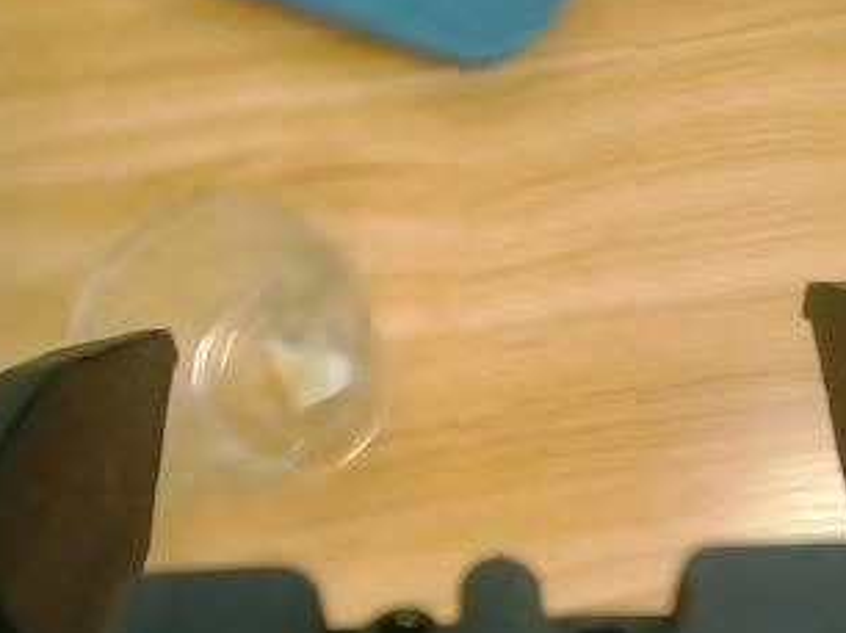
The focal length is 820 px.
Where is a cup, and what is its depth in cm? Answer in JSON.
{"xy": [252, 355], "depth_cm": 28.2}
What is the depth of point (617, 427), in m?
0.280
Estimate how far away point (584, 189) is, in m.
0.289
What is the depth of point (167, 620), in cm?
5.3
